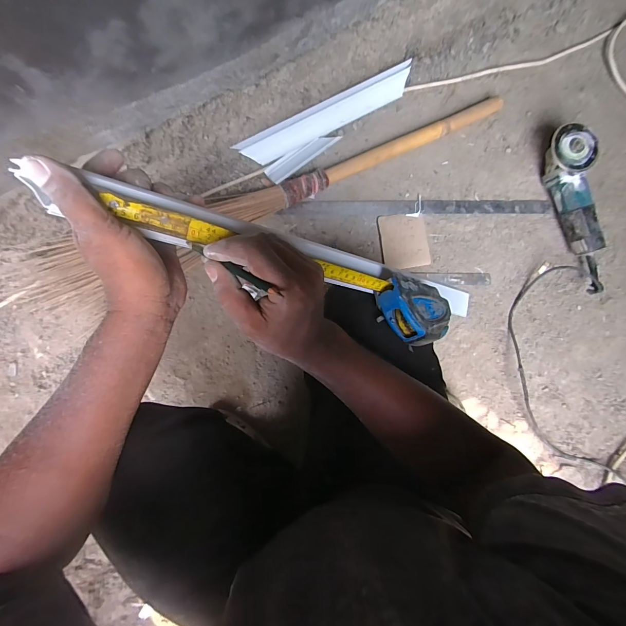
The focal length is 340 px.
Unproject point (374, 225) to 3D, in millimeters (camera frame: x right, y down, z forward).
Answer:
(138, -197, 760)

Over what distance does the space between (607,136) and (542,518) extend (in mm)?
928

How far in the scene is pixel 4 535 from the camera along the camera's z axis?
24.4 cm

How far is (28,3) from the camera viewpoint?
325 millimetres

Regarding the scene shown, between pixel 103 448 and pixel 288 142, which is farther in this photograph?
pixel 288 142

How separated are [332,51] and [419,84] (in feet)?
0.781

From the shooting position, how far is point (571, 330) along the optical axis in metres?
0.760

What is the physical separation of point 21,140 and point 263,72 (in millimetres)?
375

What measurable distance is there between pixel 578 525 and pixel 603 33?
1085 mm

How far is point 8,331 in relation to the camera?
720mm

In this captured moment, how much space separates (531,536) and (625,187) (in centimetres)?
87.2

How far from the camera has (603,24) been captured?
2.580 feet

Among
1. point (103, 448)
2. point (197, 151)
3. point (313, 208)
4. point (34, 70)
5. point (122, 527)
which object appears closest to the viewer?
point (103, 448)

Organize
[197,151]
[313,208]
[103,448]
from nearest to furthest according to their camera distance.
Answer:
[103,448] < [197,151] < [313,208]

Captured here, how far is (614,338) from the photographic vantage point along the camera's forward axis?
0.753m

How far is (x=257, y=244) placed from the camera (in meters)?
0.267

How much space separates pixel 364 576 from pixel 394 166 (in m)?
0.752

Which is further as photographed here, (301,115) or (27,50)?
(301,115)

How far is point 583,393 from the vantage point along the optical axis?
0.758 metres

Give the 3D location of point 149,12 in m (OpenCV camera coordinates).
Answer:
(-0.187, -0.344, 0.386)

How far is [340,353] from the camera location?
0.341 metres

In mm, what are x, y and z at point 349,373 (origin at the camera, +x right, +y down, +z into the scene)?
(37, 62, 341)

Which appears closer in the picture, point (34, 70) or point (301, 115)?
point (34, 70)
